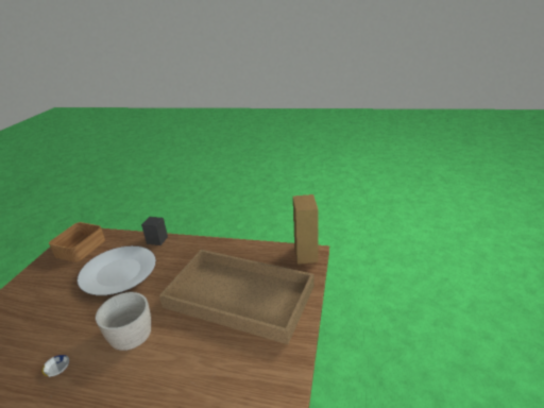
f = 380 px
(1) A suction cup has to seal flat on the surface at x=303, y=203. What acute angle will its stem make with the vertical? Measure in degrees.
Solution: ~0 degrees
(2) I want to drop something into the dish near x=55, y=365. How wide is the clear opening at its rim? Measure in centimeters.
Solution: ~4.9 cm
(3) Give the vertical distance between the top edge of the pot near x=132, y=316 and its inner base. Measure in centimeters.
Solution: ~7.7 cm
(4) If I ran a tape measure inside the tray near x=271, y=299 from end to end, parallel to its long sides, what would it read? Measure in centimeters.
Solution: ~34.1 cm
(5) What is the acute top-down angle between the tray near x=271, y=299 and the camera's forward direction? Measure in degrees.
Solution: ~66 degrees
